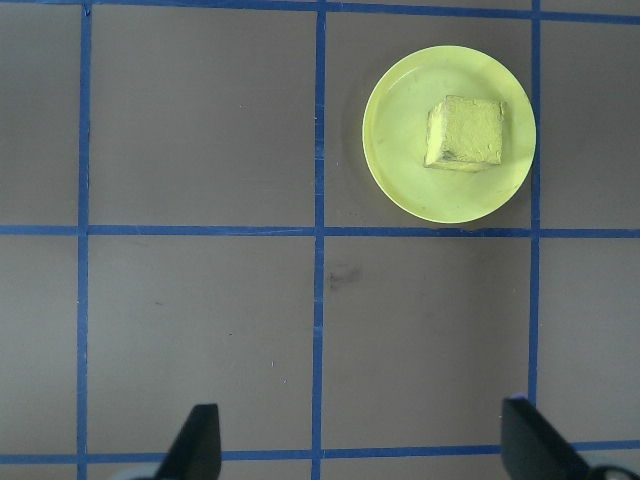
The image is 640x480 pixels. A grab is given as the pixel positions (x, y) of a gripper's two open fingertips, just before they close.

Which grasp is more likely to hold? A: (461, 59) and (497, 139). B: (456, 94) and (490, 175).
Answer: B

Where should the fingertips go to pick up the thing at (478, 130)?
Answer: [[455, 94], [470, 179]]

